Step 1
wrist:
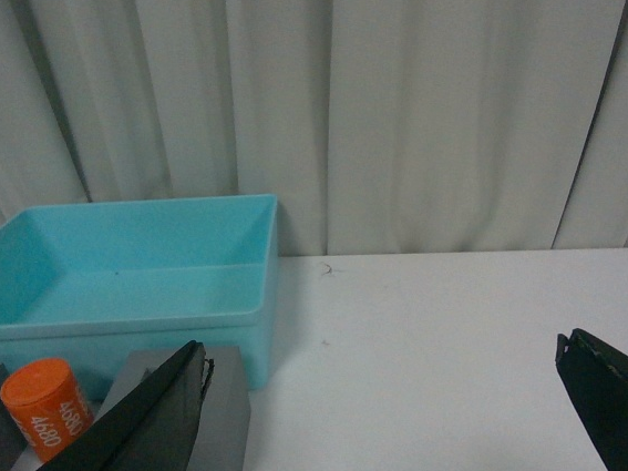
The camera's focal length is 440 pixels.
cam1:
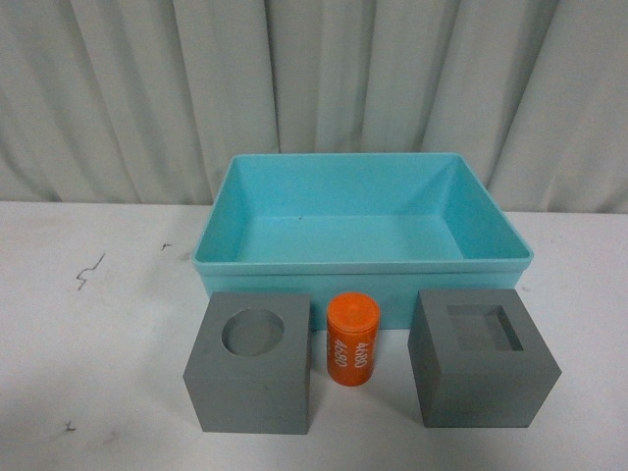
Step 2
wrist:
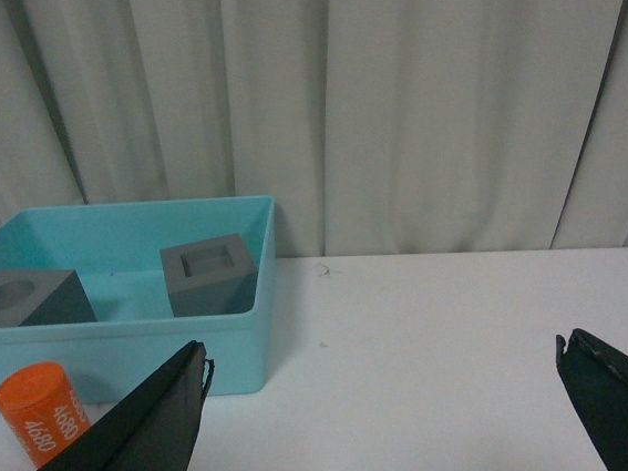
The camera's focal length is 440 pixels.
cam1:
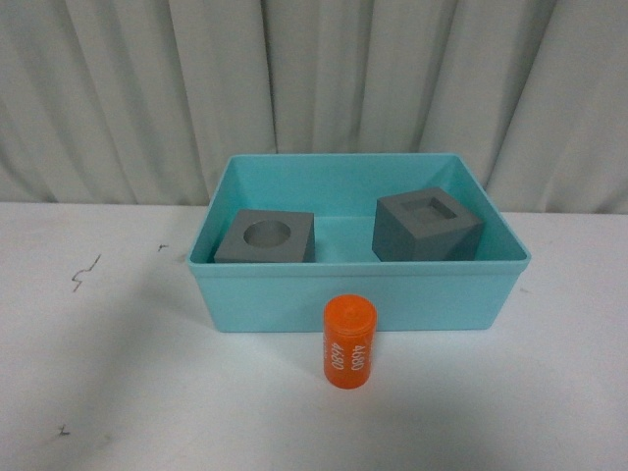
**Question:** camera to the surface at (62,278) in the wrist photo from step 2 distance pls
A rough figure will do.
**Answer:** 45 centimetres

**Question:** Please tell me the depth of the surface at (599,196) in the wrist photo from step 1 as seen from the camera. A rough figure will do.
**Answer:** 57 centimetres

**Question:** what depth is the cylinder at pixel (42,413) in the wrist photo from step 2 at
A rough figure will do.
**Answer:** 32 centimetres

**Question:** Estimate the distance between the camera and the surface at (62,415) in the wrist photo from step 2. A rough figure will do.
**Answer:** 34 centimetres

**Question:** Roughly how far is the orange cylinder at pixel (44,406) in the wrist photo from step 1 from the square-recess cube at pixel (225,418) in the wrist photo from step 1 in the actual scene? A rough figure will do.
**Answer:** 14 centimetres

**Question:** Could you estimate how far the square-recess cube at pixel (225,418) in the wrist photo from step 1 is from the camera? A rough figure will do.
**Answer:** 30 centimetres

